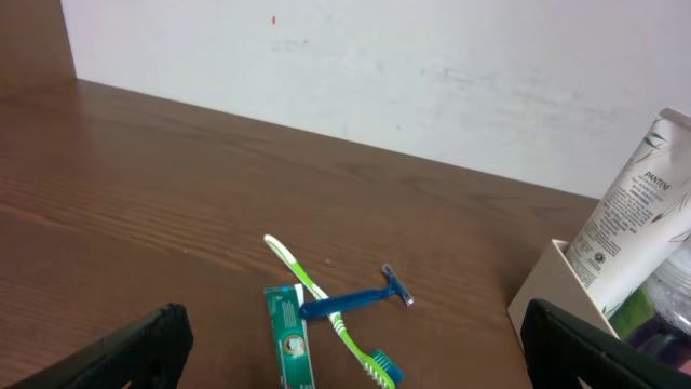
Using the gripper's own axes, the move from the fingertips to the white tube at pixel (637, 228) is 198 mm right, 52 mm down and 133 mm forward.
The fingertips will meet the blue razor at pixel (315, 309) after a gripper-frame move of 26 mm left, 138 mm down and 146 mm forward.
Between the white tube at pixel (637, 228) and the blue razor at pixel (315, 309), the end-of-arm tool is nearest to the blue razor.
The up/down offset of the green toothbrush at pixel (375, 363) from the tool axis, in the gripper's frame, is 159 mm down.
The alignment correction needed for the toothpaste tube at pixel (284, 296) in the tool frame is 53 mm left and 136 mm down.
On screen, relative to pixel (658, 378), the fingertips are higher.
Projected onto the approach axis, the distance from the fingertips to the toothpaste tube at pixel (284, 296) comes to 159 mm.
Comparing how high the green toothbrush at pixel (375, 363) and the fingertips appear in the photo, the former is lower.
